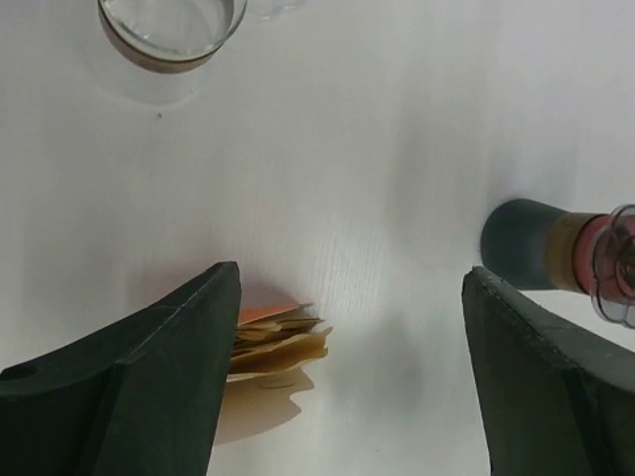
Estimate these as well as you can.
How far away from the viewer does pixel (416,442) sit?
about 19.1 in

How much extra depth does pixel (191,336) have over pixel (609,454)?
about 1.8 in

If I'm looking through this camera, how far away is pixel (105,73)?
about 14.3 in

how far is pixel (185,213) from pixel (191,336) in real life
about 11.5 in

